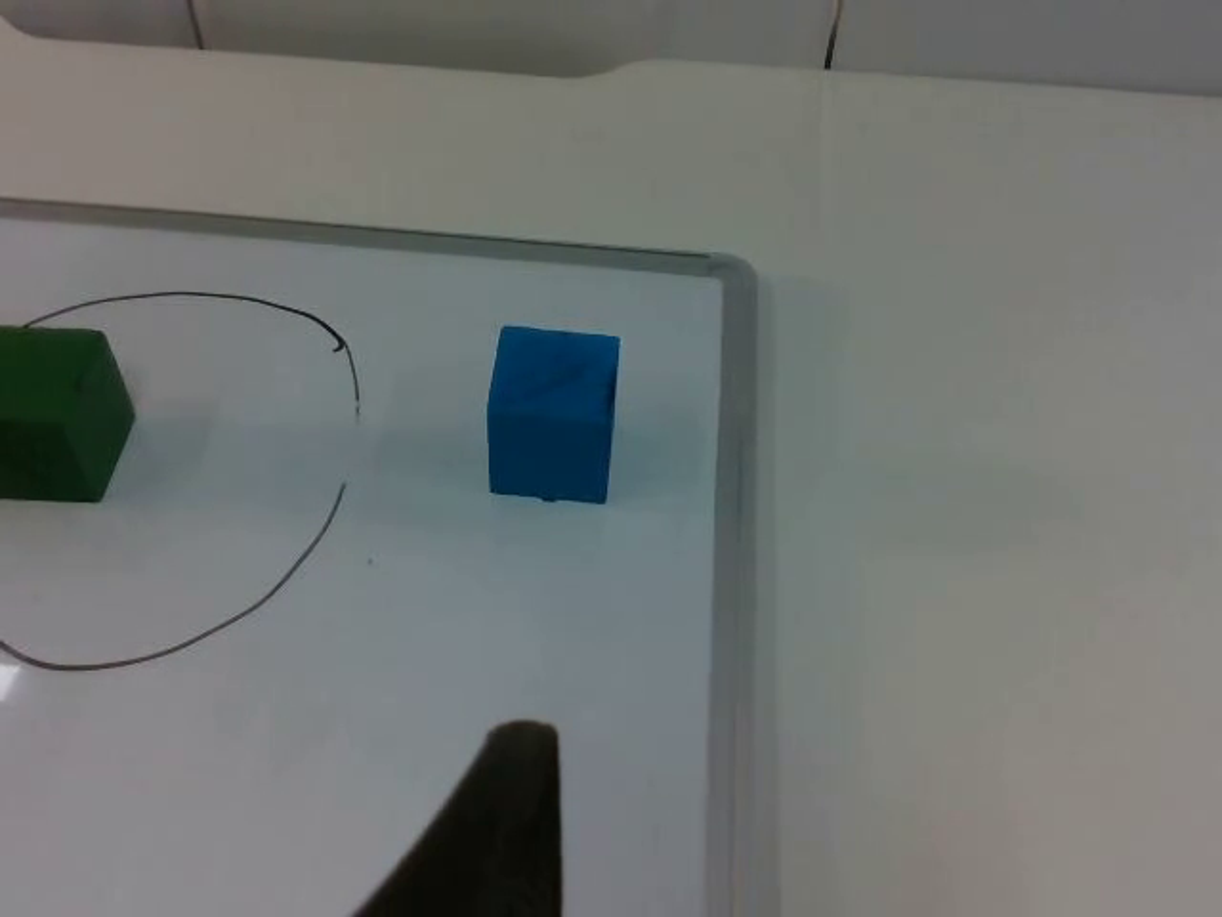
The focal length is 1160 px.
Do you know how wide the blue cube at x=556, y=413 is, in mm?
49 millimetres
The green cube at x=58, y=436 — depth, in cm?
43.8 centimetres
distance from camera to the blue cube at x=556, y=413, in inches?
17.4 inches
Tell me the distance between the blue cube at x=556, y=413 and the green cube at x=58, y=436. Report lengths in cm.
18.6 centimetres
